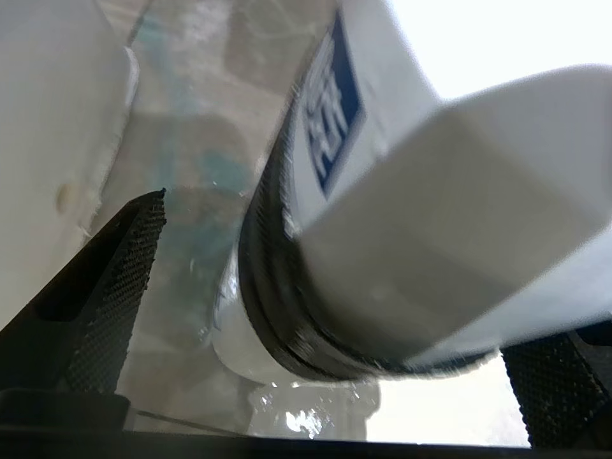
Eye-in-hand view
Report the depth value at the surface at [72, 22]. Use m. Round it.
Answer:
The surface at [72, 22] sits about 0.20m away.
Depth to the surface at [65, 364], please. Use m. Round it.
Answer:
Depth: 0.07m.
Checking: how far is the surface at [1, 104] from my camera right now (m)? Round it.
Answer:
Looks like 0.16m.
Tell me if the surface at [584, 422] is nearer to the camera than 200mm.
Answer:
Yes.
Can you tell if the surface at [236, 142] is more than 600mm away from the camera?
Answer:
No.
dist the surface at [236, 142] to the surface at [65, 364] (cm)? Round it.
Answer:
Looks like 25cm.
